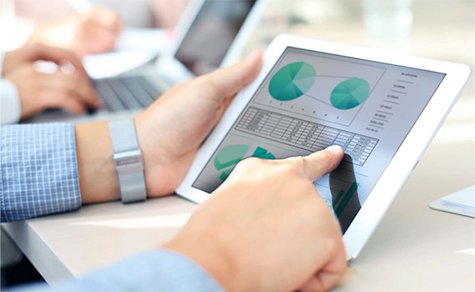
width of the white tablet frame located at <398, 159> - 7 in.
the white tablet frame located at <398, 159> depth - 25 in.
the laptop keyboard located at <125, 93> camera depth - 46 in.
